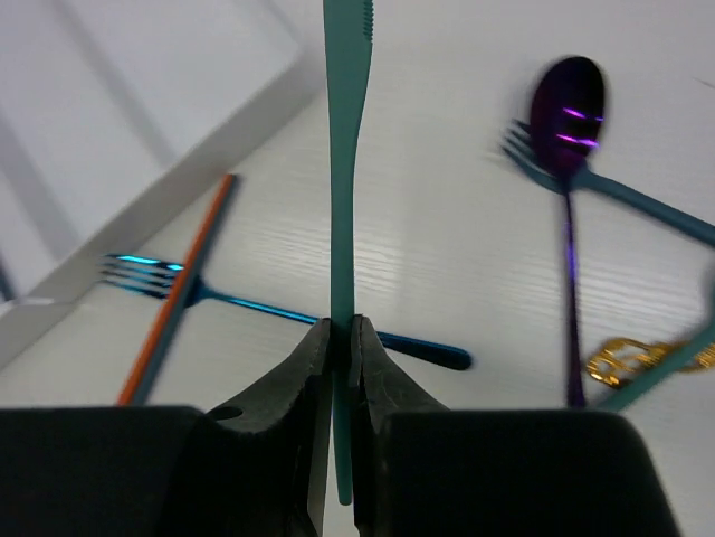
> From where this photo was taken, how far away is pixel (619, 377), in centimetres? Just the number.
21.5
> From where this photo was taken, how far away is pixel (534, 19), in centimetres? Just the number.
24.0
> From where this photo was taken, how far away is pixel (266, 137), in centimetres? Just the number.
26.0
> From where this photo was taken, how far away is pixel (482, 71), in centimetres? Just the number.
24.2
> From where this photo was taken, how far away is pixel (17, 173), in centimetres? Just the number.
28.7
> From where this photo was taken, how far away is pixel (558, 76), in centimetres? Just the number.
21.5
